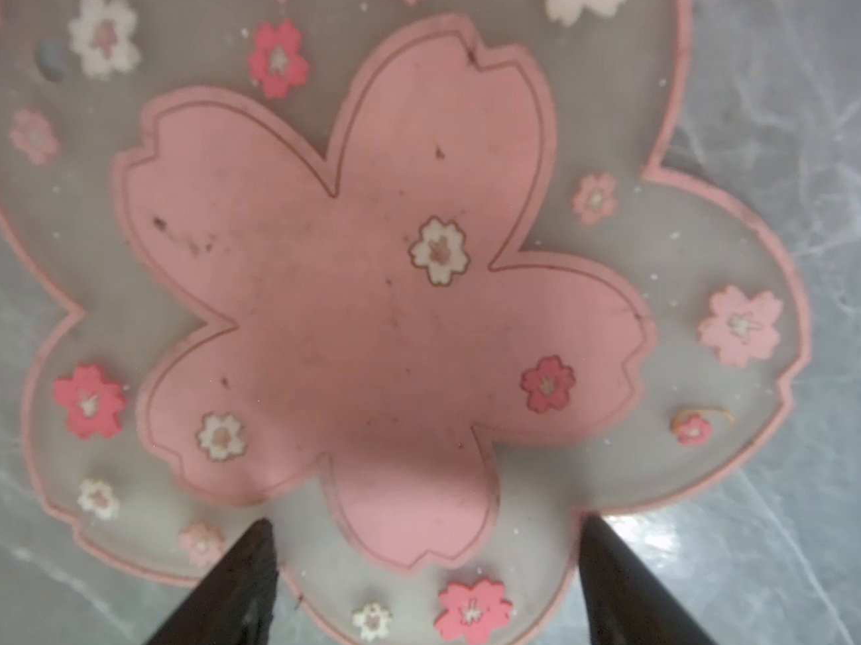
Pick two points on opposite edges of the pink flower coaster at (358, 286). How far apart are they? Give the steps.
Physical span ≈ 13.1 cm
Edge pixels: (50, 334), (742, 205)
Apparent span = √((742 − 50)² + (334 − 205)²) = 704 px
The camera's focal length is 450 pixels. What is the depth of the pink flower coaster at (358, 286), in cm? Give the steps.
Distance from the camera = focal length × physical span ÷ apparent span = 450 × 13.1 ÷ 704 = 8.4 cm
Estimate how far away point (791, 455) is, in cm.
9.1
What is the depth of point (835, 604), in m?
0.101
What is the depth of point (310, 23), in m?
0.071
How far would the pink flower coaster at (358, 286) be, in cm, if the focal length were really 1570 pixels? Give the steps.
Distance from the camera = focal length × physical span ÷ apparent span = 1570 × 13.1 ÷ 704 = 29.2 cm
